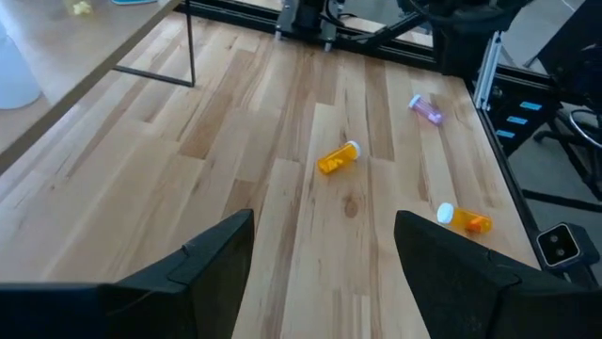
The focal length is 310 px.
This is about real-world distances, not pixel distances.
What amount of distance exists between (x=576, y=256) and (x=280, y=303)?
33.9 centimetres

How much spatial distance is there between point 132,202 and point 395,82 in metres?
0.509

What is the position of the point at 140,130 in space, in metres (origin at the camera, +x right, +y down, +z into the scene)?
(-0.221, -0.057, 0.412)

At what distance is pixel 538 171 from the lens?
1815 mm

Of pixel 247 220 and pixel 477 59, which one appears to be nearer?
pixel 247 220

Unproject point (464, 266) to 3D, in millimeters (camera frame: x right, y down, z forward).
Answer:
(37, 21, 69)

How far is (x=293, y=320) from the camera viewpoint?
11.51 inches

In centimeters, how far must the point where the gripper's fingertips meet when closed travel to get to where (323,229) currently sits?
25.8

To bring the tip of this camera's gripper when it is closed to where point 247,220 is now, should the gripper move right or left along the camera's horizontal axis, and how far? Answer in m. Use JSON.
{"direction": "left", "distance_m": 0.027}

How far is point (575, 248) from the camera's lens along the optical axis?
0.348 metres

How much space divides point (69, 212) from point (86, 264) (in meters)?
0.067

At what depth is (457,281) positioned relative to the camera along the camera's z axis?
0.235ft

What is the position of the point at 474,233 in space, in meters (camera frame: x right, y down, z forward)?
(0.226, 0.080, 0.398)

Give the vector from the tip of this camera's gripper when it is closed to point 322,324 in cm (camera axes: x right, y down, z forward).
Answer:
(0.9, 12.9, 18.5)

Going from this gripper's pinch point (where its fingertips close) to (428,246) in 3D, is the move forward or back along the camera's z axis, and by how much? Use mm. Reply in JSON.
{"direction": "back", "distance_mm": 26}

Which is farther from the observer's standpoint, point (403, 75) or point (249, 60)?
point (403, 75)

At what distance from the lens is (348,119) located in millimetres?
506

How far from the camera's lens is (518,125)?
729 mm

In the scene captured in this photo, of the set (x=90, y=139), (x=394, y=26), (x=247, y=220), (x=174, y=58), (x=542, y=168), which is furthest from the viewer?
(x=542, y=168)

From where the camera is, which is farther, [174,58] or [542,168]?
[542,168]

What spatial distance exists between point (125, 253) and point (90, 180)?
109mm

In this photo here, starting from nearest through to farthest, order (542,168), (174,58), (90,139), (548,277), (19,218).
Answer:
(548,277), (19,218), (90,139), (174,58), (542,168)

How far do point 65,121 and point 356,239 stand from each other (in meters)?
0.407

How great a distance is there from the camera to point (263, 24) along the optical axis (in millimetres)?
640

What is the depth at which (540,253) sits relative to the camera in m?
0.384

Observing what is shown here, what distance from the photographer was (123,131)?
0.406 metres

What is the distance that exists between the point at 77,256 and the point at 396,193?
37.4cm
